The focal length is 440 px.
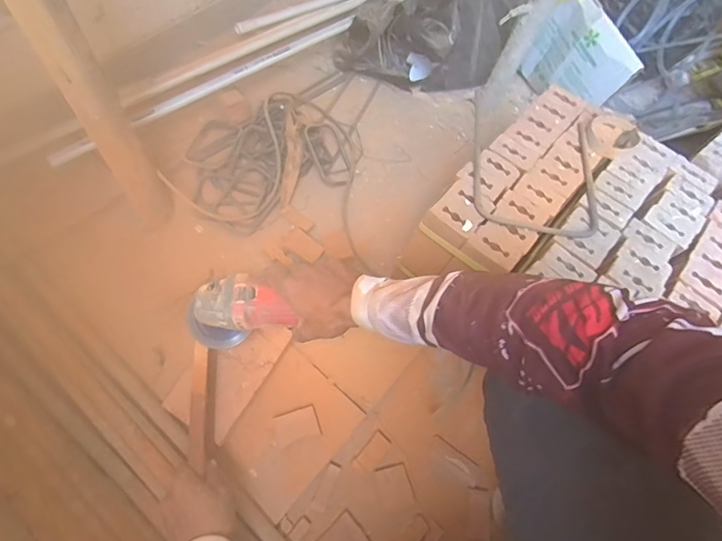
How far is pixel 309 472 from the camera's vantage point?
25.20 inches

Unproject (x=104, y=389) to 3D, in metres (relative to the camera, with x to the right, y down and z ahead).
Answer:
(-0.374, 0.174, 0.609)

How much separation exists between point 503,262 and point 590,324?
0.26m

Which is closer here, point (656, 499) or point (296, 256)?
point (656, 499)

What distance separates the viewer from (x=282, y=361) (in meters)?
0.69

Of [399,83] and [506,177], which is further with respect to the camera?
[399,83]

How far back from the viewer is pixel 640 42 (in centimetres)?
95.0

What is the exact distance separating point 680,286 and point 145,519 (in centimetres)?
74.9

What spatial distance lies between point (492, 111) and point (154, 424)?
2.944ft

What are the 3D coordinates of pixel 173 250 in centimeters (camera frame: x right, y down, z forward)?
(-32.8, -3.5, 73.4)

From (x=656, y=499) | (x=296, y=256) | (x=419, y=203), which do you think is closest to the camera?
(x=656, y=499)

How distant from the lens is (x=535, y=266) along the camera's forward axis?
584 mm

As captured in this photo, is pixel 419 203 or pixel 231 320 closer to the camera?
pixel 231 320

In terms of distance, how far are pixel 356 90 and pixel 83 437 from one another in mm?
827

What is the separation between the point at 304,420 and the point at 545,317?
0.43 metres

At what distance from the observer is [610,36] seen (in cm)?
82.7

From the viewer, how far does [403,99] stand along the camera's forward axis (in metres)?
0.97

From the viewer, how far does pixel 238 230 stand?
2.548 ft

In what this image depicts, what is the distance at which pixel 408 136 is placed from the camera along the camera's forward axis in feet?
3.06

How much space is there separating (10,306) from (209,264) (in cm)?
30.5

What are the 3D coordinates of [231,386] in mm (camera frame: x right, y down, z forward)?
(-187, 166, 622)

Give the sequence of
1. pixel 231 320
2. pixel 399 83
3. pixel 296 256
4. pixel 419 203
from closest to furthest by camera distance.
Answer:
pixel 231 320 → pixel 296 256 → pixel 419 203 → pixel 399 83

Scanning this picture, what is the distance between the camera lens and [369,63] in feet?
3.15
